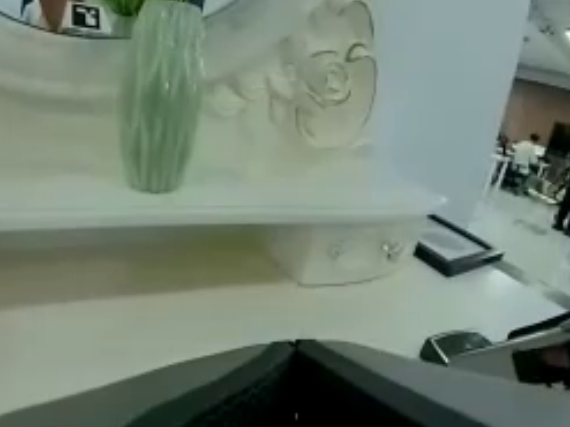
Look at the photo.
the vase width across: 2.1 inches
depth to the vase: 7.8 inches
